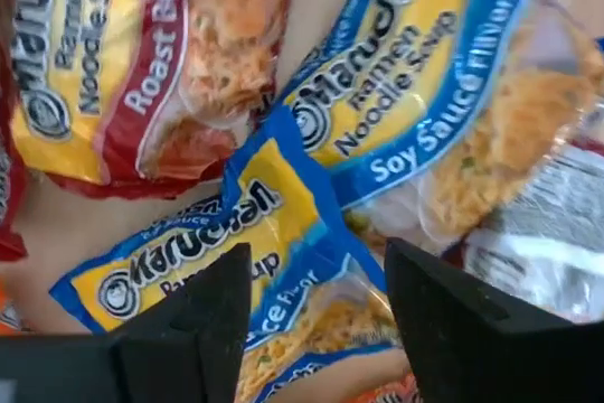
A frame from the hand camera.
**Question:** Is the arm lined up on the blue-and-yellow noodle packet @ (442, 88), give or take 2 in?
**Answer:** No.

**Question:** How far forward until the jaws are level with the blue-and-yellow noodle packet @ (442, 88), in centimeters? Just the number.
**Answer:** 4.7

